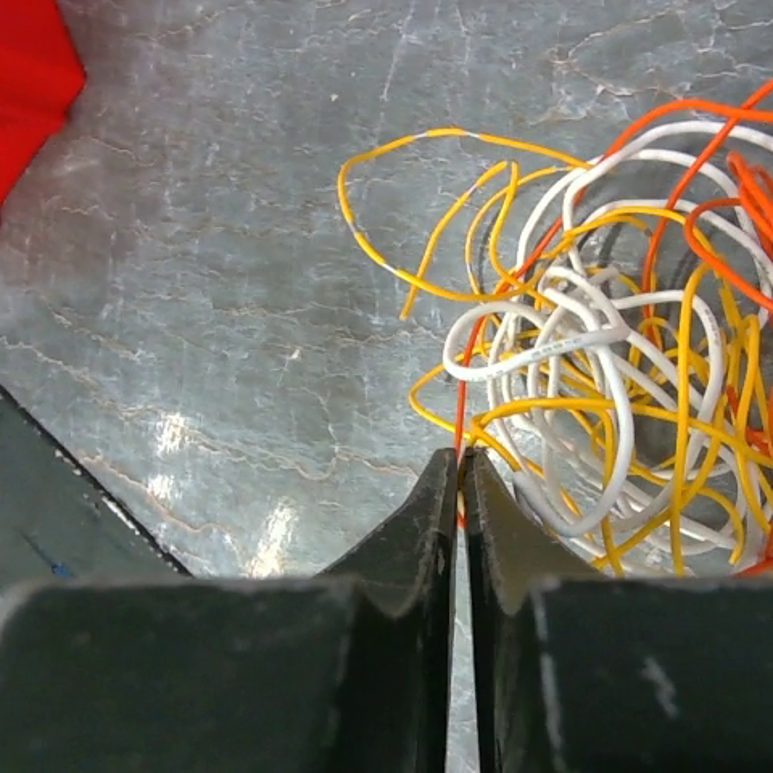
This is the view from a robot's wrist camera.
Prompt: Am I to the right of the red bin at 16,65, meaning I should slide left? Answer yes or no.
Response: Yes.

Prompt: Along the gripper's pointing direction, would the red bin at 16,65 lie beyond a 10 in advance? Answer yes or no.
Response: No.

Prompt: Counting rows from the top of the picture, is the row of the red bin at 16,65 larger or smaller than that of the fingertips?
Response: Smaller.

